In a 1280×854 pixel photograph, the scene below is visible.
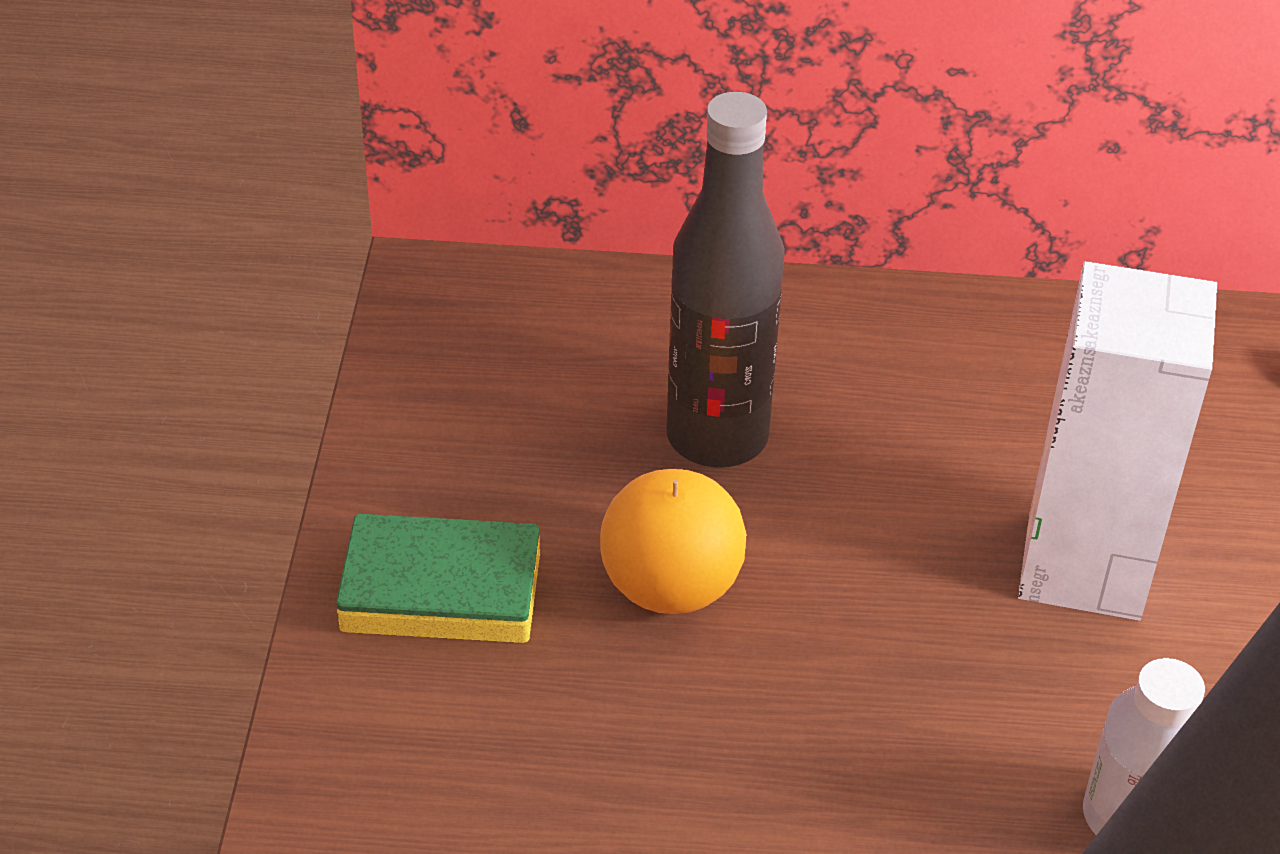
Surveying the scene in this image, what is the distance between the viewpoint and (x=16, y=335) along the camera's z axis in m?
2.37

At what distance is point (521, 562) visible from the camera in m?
1.15

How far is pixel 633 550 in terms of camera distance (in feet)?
3.67

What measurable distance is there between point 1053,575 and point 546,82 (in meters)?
0.44

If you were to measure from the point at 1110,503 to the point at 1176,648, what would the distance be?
101mm

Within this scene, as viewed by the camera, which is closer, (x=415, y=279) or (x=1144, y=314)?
(x=1144, y=314)

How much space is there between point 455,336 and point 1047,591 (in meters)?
0.39

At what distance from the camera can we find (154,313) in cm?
239.8

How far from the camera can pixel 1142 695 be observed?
1.00 metres

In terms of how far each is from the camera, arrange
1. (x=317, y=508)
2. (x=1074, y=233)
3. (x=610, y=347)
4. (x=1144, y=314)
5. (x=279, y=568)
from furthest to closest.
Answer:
(x=279, y=568) → (x=1074, y=233) → (x=610, y=347) → (x=317, y=508) → (x=1144, y=314)

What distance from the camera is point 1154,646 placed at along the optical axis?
3.777 feet

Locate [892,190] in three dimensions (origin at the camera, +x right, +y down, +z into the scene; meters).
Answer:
(0.161, -0.151, 1.379)

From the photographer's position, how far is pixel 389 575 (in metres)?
1.15

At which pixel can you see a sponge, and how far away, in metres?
[439, 578], 1.144 metres

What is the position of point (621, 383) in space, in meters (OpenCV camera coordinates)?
(-0.011, -0.026, 1.286)

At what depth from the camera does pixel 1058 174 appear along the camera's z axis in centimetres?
136.0

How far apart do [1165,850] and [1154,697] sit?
1.480ft

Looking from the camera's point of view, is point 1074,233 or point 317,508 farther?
point 1074,233

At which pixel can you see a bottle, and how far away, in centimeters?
(725, 297), 114.6 centimeters
